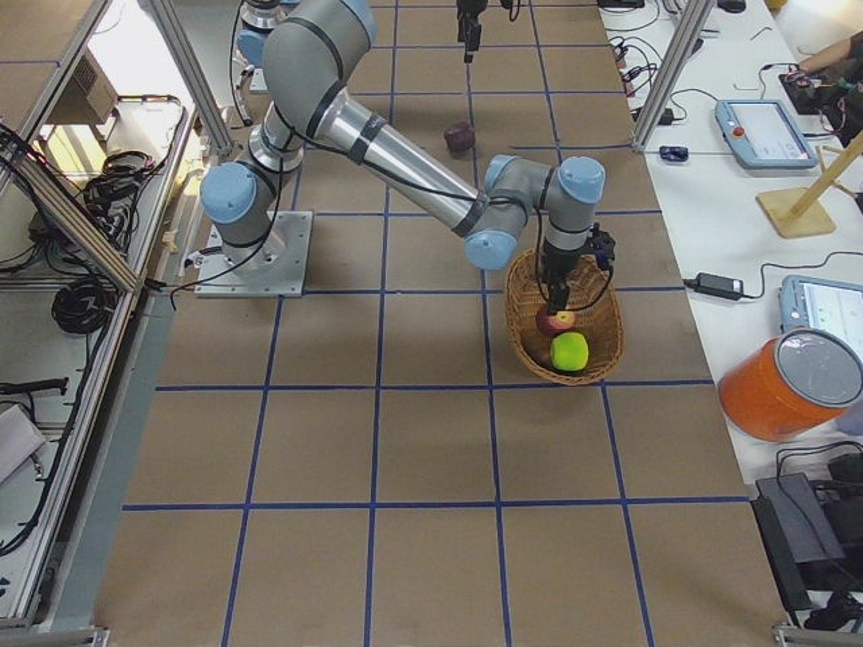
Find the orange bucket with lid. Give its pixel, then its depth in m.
(794, 382), 0.922 m
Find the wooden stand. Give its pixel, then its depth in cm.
(794, 212), 136.9 cm
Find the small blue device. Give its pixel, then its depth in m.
(666, 152), 1.495 m
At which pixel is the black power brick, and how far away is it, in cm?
(704, 282), 126.4 cm
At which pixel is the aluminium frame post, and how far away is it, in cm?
(691, 28), 110.1 cm
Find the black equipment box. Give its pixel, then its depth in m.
(812, 531), 0.901 m
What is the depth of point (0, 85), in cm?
151.2
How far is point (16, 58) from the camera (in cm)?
158.4
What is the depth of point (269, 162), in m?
1.064
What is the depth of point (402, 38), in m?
1.696
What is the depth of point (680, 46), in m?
1.139
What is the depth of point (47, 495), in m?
1.580
